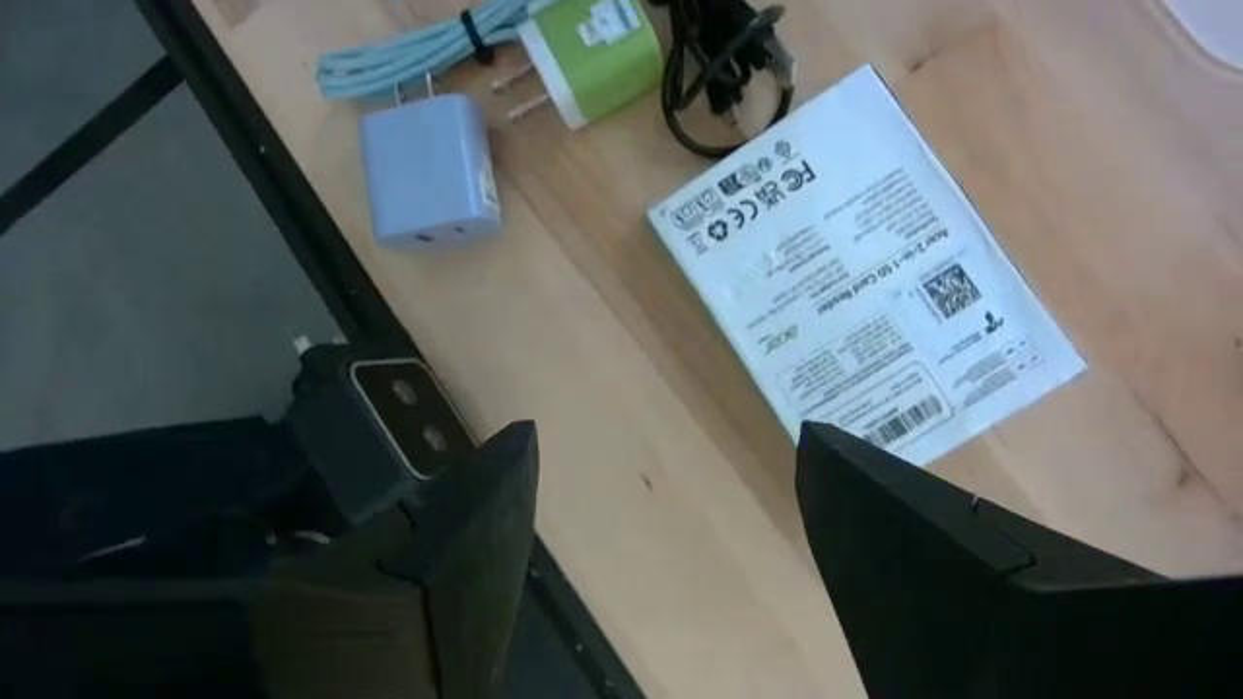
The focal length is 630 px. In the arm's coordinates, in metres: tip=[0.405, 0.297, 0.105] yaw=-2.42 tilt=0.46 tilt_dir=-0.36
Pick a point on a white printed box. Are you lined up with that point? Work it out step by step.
White printed box: at (876, 263)
Going straight down, the gripper lands at: (720, 419)
Error right in the picture ≈ 0.049 m
Error up in the picture ≈ 0.049 m
Picture right, in the arm's axes = (cos(yaw), sin(yaw)) = (cos(-2.42), sin(-2.42)) = (-0.751, -0.661)
Picture up, in the arm's axes = (-sin(yaw), cos(yaw)) = (0.661, -0.751)
Move = error right · picture right + error up · picture up = 0.049 · (-0.751, -0.661) + 0.049 · (0.661, -0.751) = (-0.004, -0.069) m
Target = tip + move = (0.405, 0.297) + (-0.004, -0.069) = (0.401, 0.228) m
Length of the move = √((-0.004)² + (-0.069)²) = 0.069 m
Lined up (within 0.02 m)? 0.069 ≥ 0.02, so no
